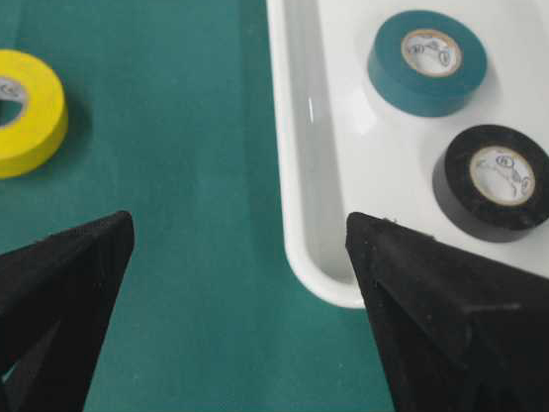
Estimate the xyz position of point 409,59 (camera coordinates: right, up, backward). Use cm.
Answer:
(8.1, 8.8, -39.0)

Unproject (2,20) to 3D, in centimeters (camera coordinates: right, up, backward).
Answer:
(-16.5, 11.3, -38.5)

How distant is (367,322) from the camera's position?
32.3cm

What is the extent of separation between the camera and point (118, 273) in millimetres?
143

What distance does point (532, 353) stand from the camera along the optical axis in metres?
0.080

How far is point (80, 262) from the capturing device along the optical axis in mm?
119

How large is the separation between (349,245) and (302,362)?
0.167 m

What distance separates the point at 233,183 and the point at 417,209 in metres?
0.104

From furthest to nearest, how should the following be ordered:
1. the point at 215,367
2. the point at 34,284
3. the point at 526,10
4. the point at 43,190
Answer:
the point at 526,10
the point at 43,190
the point at 215,367
the point at 34,284

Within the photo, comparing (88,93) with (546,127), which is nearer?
(88,93)

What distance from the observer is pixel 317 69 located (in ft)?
1.315

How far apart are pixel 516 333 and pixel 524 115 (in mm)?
354

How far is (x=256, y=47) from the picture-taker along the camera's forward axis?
1.322 feet

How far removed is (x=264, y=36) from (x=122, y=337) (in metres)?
0.211

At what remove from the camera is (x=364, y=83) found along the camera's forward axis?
1.315ft

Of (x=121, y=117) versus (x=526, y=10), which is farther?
(x=526, y=10)

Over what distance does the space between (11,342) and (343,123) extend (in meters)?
0.310

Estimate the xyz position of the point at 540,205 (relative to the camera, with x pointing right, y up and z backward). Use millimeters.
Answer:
(143, 0, -349)

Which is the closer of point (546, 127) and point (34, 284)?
point (34, 284)

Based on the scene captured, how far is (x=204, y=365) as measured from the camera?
0.301m

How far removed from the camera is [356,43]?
41.6 cm

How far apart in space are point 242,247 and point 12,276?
0.760 ft

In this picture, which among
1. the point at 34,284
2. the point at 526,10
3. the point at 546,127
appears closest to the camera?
the point at 34,284
